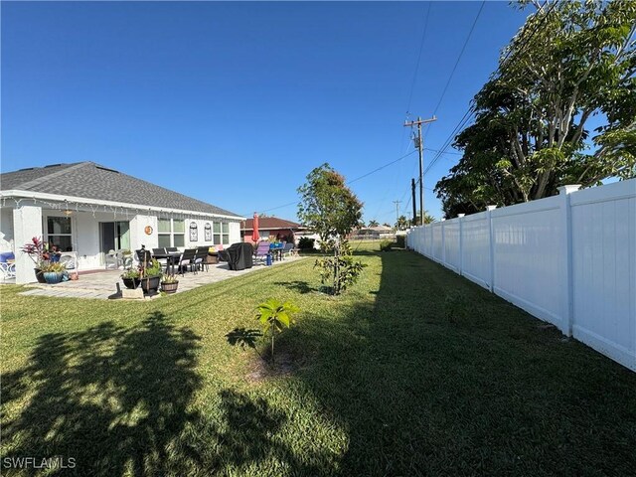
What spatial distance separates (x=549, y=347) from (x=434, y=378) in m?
1.70

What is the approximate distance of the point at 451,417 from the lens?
248 centimetres

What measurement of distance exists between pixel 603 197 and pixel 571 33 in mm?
11389

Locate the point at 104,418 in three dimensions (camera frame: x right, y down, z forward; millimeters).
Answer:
(-1732, 1465, 2623)

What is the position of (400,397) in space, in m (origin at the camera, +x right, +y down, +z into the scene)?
(0.72, 1.38, 2.81)

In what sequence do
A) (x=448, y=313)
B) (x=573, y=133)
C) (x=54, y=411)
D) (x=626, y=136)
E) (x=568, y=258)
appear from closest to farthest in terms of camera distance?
(x=54, y=411), (x=568, y=258), (x=448, y=313), (x=626, y=136), (x=573, y=133)

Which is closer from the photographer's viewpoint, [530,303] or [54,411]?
[54,411]

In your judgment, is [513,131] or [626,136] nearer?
[626,136]

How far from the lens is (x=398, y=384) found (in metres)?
3.04

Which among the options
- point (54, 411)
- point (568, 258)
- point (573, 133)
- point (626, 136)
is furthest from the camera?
point (573, 133)

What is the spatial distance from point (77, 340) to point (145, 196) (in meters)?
12.6

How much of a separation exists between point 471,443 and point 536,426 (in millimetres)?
549

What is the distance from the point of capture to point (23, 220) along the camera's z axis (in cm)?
963

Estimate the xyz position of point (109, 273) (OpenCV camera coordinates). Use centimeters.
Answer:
(-780, 132, 1209)

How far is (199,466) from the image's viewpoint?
6.88 feet

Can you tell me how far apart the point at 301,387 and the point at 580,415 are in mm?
2222

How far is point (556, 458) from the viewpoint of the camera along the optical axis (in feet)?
6.62

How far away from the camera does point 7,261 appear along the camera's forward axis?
10641mm

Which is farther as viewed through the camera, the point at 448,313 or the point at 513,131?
the point at 513,131

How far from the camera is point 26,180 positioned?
1189 cm

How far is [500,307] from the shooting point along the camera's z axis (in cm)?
577

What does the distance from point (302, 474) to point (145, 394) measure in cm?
178

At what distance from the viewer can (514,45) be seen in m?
10.4
